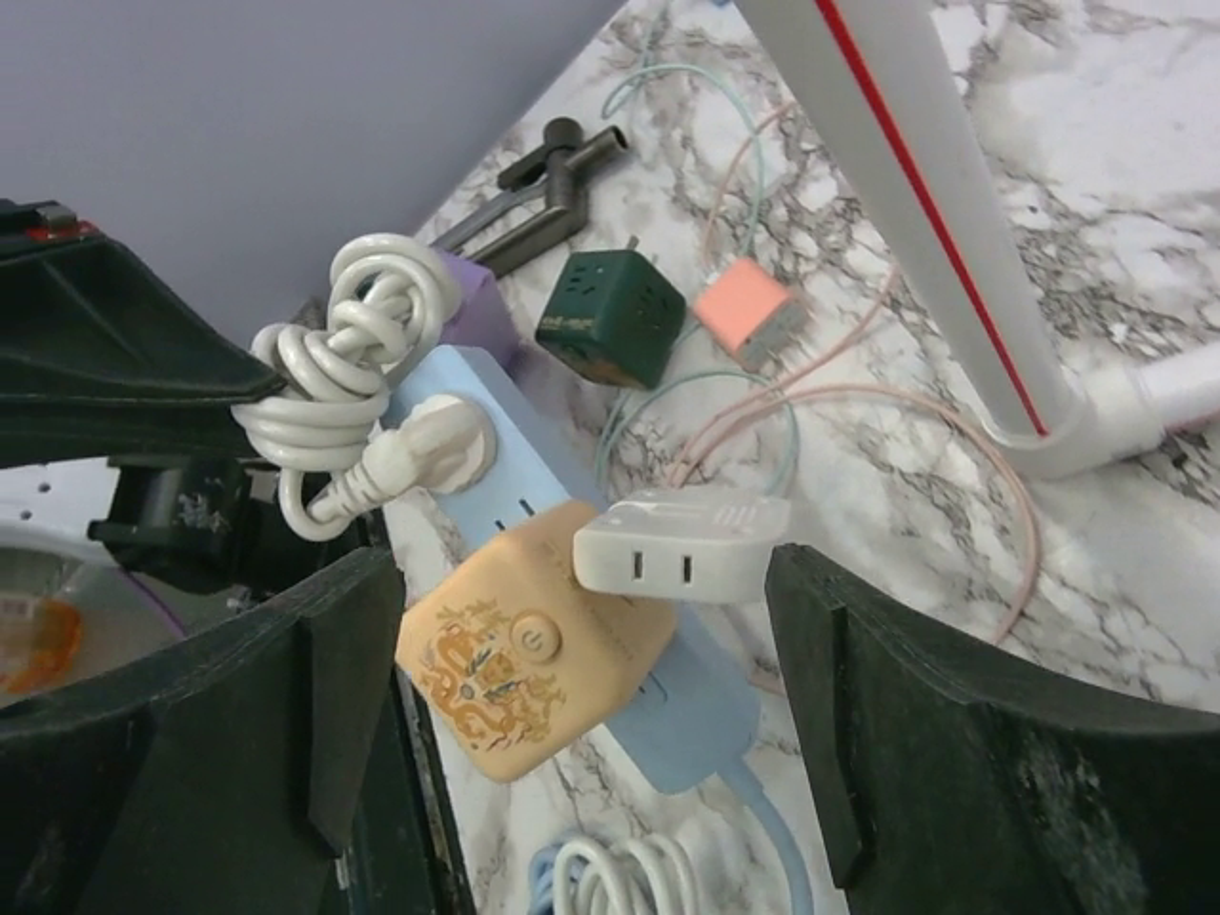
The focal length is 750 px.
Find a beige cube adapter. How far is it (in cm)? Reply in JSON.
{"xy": [523, 658], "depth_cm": 19.7}
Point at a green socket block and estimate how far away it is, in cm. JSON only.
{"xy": [612, 319], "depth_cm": 38.5}
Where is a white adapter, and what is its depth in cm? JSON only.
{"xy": [700, 542], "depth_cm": 18.3}
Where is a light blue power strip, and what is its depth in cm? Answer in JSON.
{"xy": [689, 725], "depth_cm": 25.0}
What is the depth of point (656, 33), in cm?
54.5
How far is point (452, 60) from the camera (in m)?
0.624
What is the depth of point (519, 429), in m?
0.262
